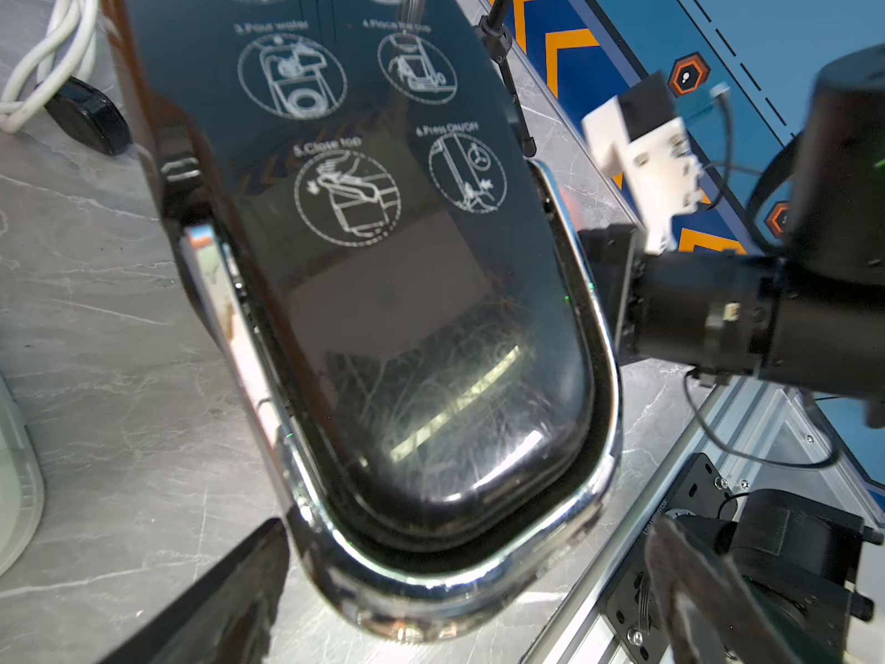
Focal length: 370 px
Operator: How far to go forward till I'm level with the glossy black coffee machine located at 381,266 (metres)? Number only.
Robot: 0.017
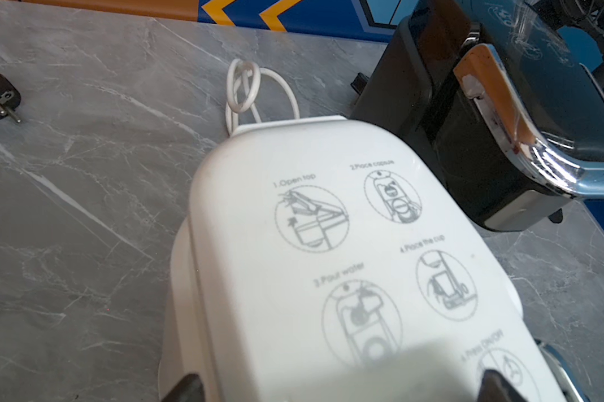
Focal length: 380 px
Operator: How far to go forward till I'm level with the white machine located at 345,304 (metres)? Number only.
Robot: 0.014
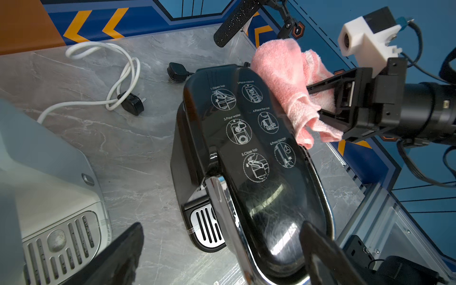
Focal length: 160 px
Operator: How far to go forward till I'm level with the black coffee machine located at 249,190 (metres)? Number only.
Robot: 0.028
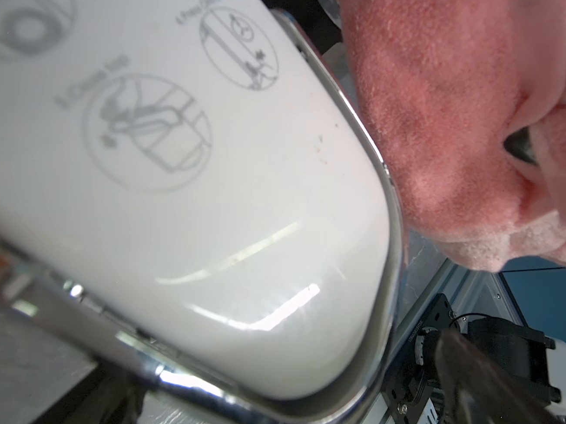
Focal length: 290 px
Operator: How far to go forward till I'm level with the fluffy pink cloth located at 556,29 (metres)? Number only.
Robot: 0.035
